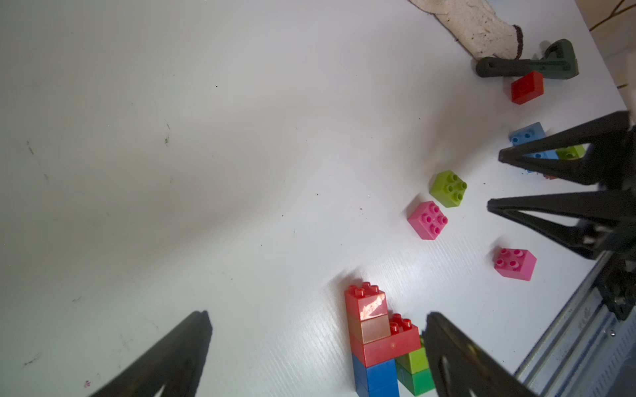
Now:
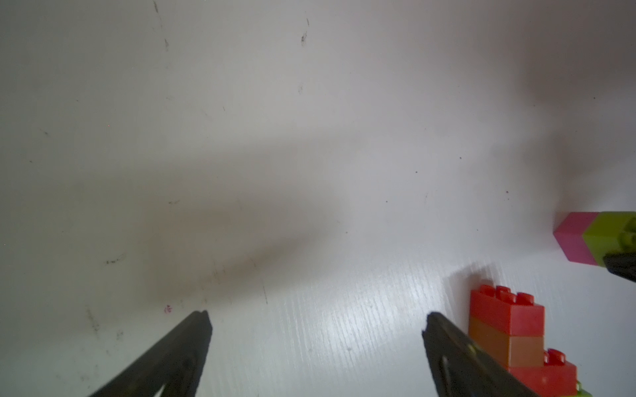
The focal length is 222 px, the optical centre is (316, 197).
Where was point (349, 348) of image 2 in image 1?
[250, 366]
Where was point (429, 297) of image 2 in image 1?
[311, 309]
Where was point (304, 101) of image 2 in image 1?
[176, 189]
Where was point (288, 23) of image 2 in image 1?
[151, 132]
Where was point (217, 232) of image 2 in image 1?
[120, 311]
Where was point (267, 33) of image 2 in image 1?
[134, 144]
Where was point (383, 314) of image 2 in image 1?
[273, 331]
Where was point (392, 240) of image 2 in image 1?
[271, 274]
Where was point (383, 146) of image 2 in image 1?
[250, 204]
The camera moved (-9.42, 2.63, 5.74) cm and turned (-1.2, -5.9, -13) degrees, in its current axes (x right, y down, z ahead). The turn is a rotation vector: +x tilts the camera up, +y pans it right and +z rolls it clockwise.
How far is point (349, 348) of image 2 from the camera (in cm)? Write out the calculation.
In image 1: (250, 366)
Lens distortion: small, but non-square pixels can throw off triangulation
Estimated depth ≈ 15.8 cm
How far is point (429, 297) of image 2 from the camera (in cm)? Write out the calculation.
In image 1: (311, 309)
Lens distortion: small, but non-square pixels can throw off triangulation
Estimated depth ≈ 17.3 cm
